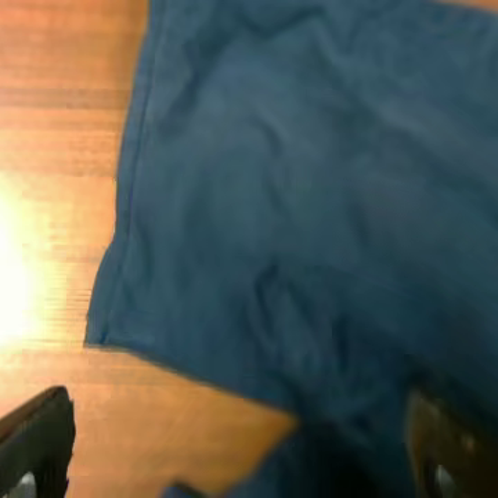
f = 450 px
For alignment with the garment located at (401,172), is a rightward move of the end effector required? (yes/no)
yes

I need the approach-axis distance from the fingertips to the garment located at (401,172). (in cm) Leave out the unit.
21.6

